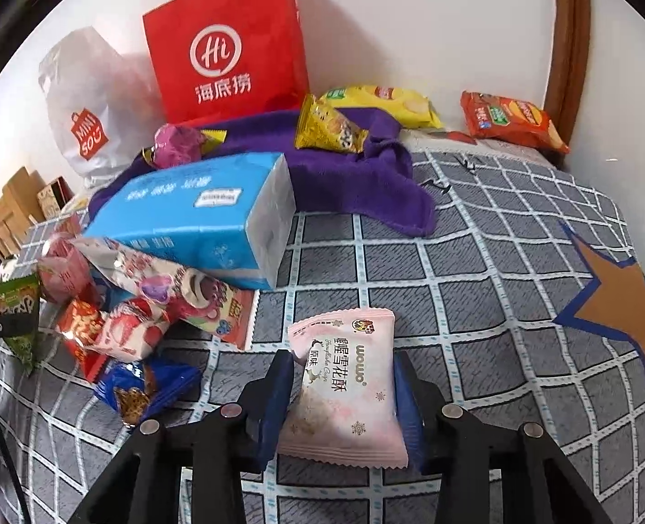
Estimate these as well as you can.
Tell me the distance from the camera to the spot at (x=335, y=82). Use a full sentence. The camera sees the spot at (x=335, y=82) at a depth of 41.8 cm.
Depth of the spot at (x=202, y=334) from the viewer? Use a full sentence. In this image, the depth of the spot at (x=202, y=334) is roughly 15.2 cm.
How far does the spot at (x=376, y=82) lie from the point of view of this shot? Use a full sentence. The z-distance from the camera to the spot at (x=376, y=82) is 41.1 cm.
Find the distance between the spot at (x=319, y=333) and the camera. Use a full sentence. The spot at (x=319, y=333) appears at a camera distance of 11.2 cm.
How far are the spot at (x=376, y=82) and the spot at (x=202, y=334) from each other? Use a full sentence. The distance of the spot at (x=376, y=82) from the spot at (x=202, y=334) is about 46.8 cm.
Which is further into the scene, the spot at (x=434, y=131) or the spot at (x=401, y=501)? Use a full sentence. From the camera's viewpoint, the farther of the spot at (x=434, y=131) and the spot at (x=401, y=501) is the spot at (x=434, y=131).
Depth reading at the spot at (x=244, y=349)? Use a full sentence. The distance from the camera to the spot at (x=244, y=349) is 14.4 cm.
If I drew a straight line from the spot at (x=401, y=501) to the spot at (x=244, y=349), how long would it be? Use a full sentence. The distance from the spot at (x=401, y=501) to the spot at (x=244, y=349) is 11.0 cm.
